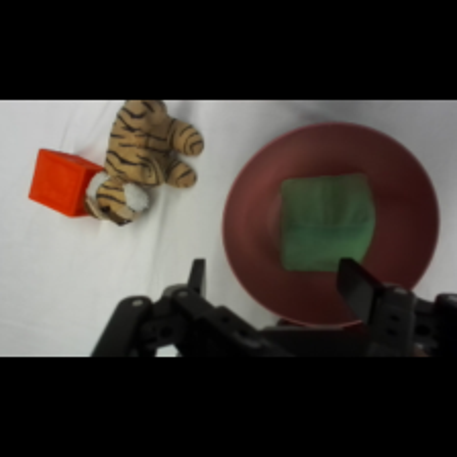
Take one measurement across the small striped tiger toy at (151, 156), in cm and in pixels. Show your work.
Physical span: about 12.1 cm
Opposite edges: (126, 222), (168, 116)
Apparent span = sqrt((168 - 126)^2 + (222 - 116)^2) = 114 px
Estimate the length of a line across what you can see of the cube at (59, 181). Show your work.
Physical span: about 5.6 cm
Opposite edges: (36, 173), (84, 190)
Apparent span = sqrt((84 - 36)^2 + (190 - 173)^2) = 51 px
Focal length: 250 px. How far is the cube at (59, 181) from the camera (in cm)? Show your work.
Distance = focal length * physical span / apparent span = 250 * 5.6 / 51 = 27.5 cm
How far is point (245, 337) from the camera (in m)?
0.08
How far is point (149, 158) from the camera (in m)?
0.23
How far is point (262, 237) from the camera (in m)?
0.27
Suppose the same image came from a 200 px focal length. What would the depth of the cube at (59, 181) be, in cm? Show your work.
Distance = focal length * physical span / apparent span = 200 * 5.6 / 51 = 22.0 cm
